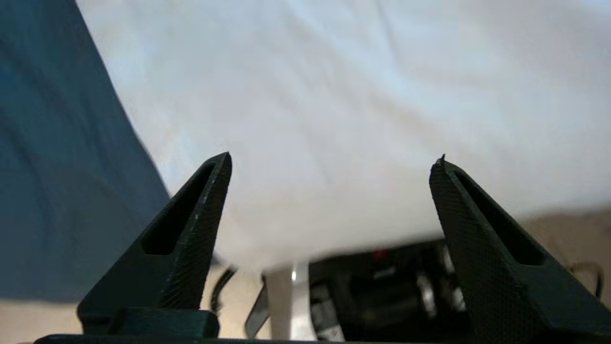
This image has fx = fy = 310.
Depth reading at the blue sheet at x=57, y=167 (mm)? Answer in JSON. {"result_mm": 204}
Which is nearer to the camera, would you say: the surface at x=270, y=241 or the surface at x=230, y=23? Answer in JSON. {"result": "surface at x=230, y=23"}
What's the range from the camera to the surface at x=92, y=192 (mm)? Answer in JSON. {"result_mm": 212}
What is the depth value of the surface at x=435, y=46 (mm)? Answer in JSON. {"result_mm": 205}
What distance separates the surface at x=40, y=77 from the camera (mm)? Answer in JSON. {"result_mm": 196}
